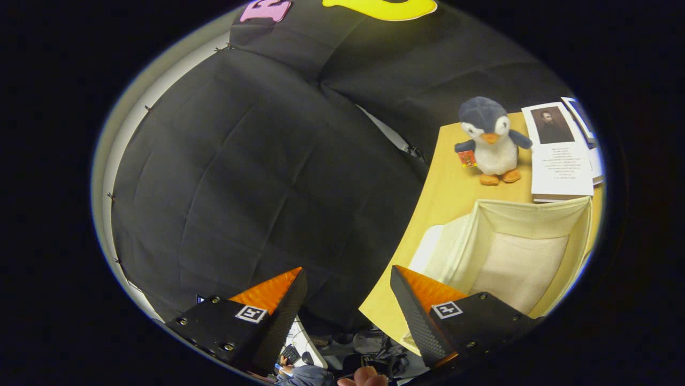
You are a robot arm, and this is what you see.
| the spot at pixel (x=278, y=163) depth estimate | 67.5 centimetres |
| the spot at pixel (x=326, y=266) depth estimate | 80.8 centimetres |
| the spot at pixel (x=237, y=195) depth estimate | 61.2 centimetres |
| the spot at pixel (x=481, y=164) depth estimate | 31.1 centimetres |
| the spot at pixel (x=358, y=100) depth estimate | 71.7 centimetres |
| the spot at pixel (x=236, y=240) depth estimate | 61.3 centimetres |
